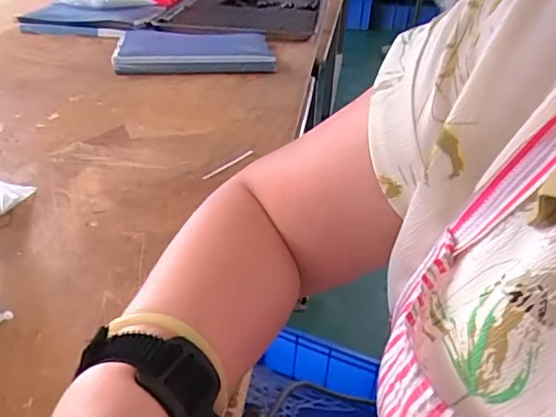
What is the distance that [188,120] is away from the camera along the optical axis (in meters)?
0.84

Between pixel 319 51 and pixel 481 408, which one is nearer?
pixel 481 408

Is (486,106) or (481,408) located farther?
(486,106)

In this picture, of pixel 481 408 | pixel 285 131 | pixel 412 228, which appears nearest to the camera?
pixel 481 408

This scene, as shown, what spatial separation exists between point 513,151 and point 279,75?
84.7cm

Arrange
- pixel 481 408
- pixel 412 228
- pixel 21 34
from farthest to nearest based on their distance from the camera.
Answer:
pixel 21 34 → pixel 412 228 → pixel 481 408

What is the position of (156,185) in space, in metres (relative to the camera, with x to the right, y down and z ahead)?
(-0.149, -0.028, 0.666)

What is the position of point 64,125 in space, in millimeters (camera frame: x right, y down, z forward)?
(-320, -125, 810)

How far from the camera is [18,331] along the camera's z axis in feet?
1.46

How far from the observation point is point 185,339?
0.845 feet

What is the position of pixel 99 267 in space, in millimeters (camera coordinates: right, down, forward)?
(-170, 56, 516)

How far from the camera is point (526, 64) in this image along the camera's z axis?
23.5 cm

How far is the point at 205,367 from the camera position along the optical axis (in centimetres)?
25.3

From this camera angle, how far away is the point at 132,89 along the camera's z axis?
953mm

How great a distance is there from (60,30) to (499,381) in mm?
1251

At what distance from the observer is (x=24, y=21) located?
3.912ft

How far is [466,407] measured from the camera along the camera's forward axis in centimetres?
22.2

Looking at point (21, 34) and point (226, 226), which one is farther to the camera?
point (21, 34)

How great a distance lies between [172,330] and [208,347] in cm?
1.9

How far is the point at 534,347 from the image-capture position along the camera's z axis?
211 mm

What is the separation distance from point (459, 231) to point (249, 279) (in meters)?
0.12

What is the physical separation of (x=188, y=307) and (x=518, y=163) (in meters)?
0.17

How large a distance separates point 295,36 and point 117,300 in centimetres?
94.1
